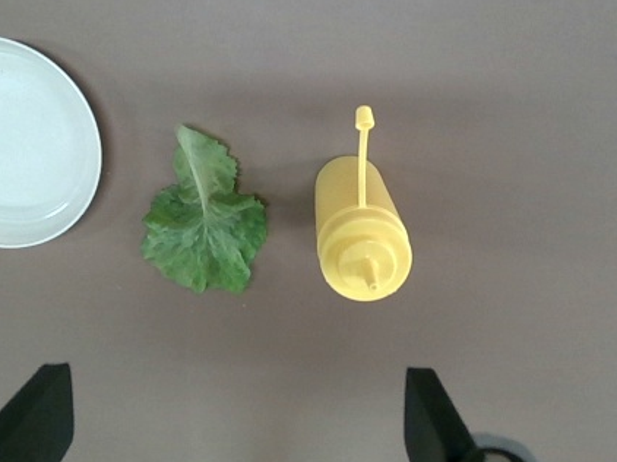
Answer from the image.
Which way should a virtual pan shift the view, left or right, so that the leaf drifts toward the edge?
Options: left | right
right
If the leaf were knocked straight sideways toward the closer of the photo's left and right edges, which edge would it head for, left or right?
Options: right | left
left
